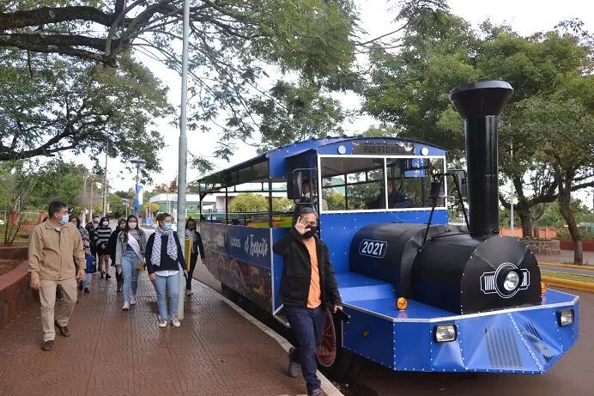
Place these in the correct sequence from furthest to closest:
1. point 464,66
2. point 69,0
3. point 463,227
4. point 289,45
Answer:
point 464,66 > point 69,0 > point 289,45 > point 463,227

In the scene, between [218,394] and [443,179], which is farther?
[443,179]

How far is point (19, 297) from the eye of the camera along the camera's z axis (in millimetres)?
7777

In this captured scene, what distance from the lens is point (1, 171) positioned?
23.4 m

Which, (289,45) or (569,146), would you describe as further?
(569,146)

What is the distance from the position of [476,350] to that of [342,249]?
2.00m

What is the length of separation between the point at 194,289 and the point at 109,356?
5451 millimetres

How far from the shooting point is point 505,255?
4.32m

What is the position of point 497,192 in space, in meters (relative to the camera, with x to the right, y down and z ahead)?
(1.84, -0.05, 4.50)

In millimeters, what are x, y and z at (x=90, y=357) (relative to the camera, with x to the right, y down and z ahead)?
(-2262, 1750, 5379)

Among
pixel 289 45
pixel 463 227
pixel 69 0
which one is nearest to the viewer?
pixel 463 227

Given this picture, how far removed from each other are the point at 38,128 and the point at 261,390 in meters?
13.2

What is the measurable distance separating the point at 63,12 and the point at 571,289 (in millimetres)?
11549

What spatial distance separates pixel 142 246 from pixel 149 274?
1.73 m

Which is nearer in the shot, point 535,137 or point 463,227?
point 463,227

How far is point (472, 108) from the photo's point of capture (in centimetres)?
457

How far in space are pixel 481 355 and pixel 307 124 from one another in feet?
22.0

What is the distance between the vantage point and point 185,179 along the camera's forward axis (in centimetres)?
771

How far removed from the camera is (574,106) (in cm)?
1205

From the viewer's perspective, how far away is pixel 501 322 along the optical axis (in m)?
4.12

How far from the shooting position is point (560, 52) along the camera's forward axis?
14.9m

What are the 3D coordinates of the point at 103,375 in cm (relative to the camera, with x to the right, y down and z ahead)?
(-189, 174, 480)

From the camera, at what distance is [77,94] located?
1484 cm
